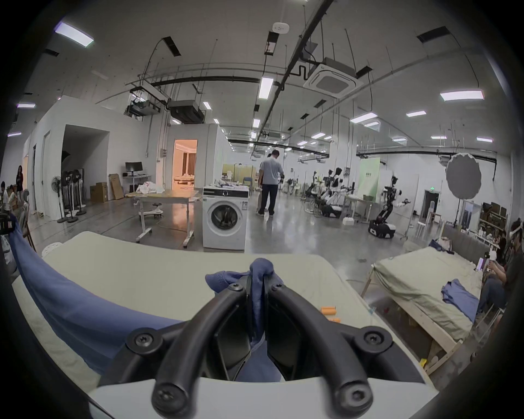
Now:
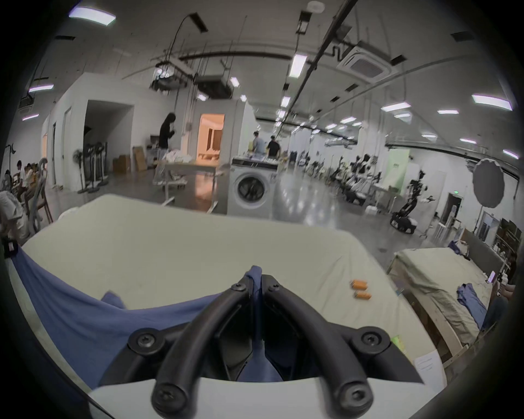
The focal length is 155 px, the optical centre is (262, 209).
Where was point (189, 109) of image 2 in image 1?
[163, 135]
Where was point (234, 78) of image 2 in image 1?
[205, 102]
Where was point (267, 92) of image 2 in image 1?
[238, 114]
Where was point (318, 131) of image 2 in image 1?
[291, 148]
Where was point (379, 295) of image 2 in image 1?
[350, 317]
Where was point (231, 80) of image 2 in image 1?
[202, 104]
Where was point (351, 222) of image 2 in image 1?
[329, 235]
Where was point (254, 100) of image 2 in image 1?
[226, 123]
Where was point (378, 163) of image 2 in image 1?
[351, 174]
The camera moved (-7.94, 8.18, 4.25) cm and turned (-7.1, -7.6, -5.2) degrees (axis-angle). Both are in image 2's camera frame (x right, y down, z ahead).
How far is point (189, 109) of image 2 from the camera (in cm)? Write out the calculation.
In image 1: (163, 135)
Lens distortion: too large to triangulate
Estimated depth ≈ 535.3 cm
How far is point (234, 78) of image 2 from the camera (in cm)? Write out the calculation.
In image 1: (205, 102)
Lens distortion: too large to triangulate
Estimated depth ≈ 633.7 cm
